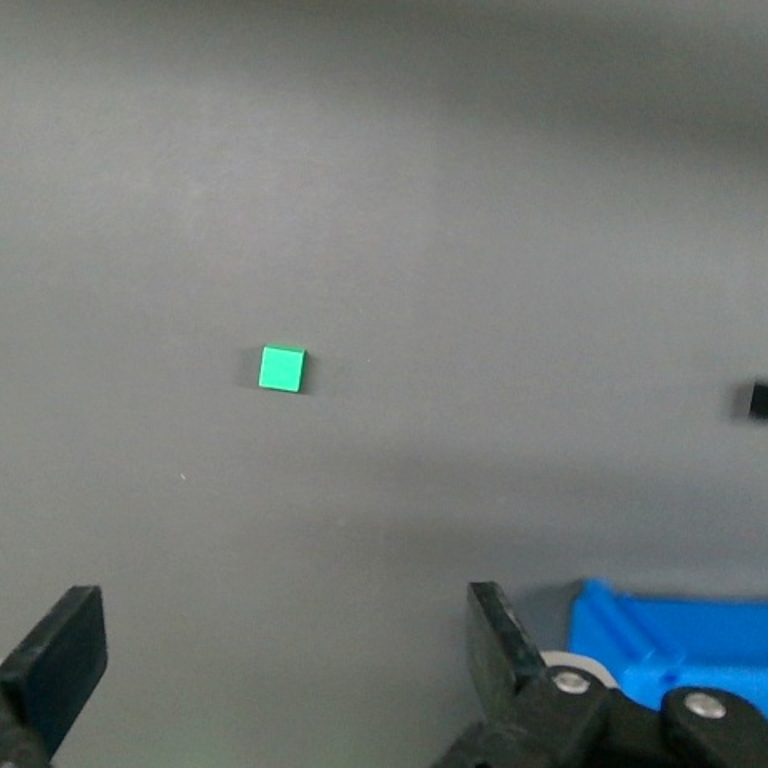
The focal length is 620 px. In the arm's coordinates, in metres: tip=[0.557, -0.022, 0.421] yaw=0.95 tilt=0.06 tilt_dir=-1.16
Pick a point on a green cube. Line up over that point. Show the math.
Green cube: at (280, 360)
Going straight down, the gripper lands at: (328, 395)
Error right in the picture ≈ -0.041 m
Error up in the picture ≈ 0.036 m
Picture right, in the arm's axes = (cos(yaw), sin(yaw)) = (cos(0.95), sin(0.95)) = (0.582, 0.813)
Picture up, in the arm's axes = (-sin(yaw), cos(yaw)) = (-0.813, 0.582)
Move = error right × picture right + error up × picture up = -0.041 × (0.582, 0.813) + 0.036 × (-0.813, 0.582) = (-0.053, -0.012) m
Target = tip + move = (0.557, -0.022) + (-0.053, -0.012) = (0.504, -0.034) m
Distance to move = √((-0.053)² + (-0.012)²) = 0.054 m
Lined up before moving (within 0.02 m)? 0.054 ≥ 0.02, so no
